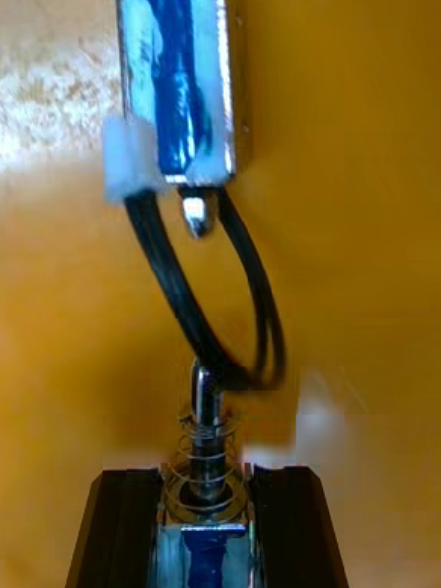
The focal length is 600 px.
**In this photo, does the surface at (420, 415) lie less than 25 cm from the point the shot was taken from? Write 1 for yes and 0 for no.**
1

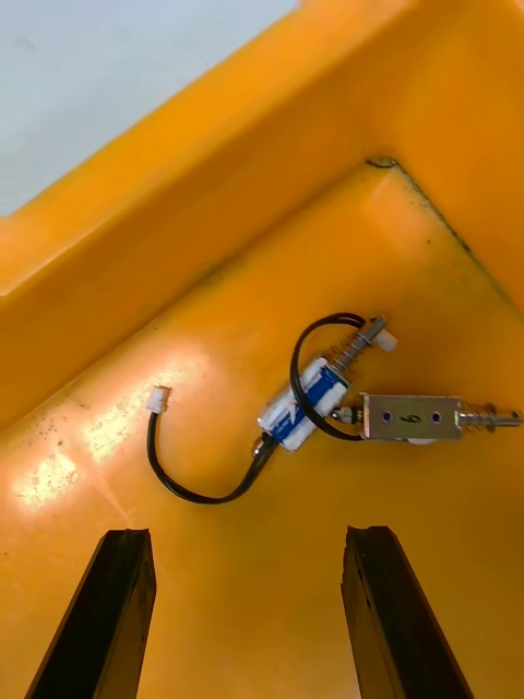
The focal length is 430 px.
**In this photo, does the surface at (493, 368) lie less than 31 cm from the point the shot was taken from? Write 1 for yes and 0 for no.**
1

